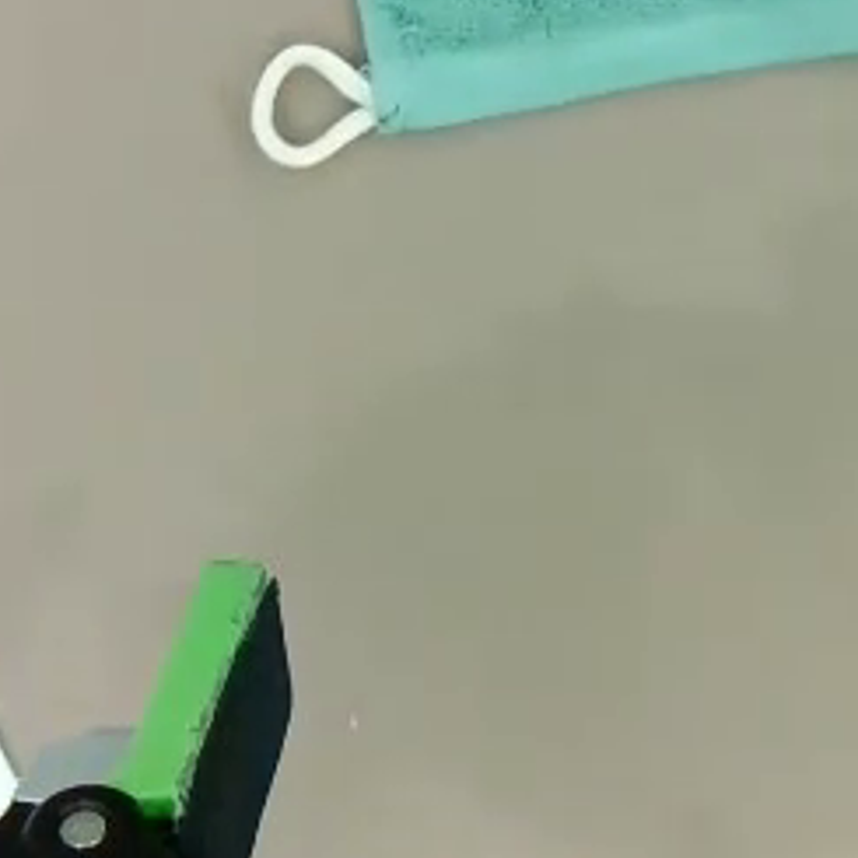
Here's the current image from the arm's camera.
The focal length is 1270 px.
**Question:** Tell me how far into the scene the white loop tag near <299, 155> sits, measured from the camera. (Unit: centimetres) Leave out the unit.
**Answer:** 30.4

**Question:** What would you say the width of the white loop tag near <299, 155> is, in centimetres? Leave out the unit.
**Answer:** 2.8

